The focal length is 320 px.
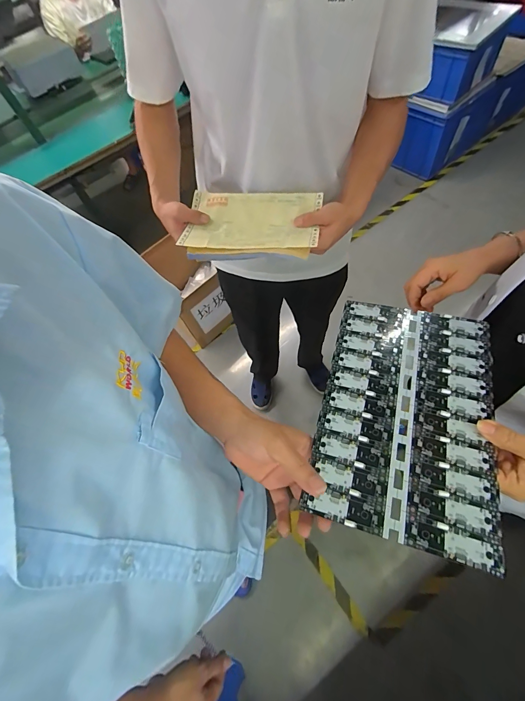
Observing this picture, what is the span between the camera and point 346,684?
1.054 m

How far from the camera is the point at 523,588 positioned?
3.312 feet

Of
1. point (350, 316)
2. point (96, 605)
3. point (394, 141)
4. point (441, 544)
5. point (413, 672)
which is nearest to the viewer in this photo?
point (96, 605)

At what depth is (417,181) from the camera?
81.74 inches

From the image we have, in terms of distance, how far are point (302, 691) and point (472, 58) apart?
2.698 metres

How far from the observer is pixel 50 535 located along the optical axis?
19.8 cm

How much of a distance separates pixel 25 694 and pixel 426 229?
7.952 feet

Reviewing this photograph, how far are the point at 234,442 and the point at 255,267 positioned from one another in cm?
54.2

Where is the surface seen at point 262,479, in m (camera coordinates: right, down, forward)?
(0.000, 0.149, 0.367)

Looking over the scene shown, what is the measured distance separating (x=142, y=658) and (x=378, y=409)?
1.056 feet

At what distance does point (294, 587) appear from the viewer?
120.4 cm

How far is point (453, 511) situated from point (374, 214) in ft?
6.606

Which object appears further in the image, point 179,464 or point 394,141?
point 394,141

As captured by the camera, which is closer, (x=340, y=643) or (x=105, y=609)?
(x=105, y=609)

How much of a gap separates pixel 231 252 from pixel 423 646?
134.3cm

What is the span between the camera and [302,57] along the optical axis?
0.462 m

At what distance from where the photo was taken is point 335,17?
0.438m

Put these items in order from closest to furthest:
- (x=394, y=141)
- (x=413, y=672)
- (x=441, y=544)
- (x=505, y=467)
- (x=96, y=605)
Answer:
1. (x=96, y=605)
2. (x=441, y=544)
3. (x=505, y=467)
4. (x=394, y=141)
5. (x=413, y=672)

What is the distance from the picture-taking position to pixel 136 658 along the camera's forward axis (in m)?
0.273

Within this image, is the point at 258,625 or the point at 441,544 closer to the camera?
the point at 441,544

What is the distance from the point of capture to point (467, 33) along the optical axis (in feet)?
5.703

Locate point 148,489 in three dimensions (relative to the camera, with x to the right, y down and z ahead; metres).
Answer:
(-0.093, 0.113, 0.260)

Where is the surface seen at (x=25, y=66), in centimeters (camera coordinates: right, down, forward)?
(-129.1, -154.4, 172.6)
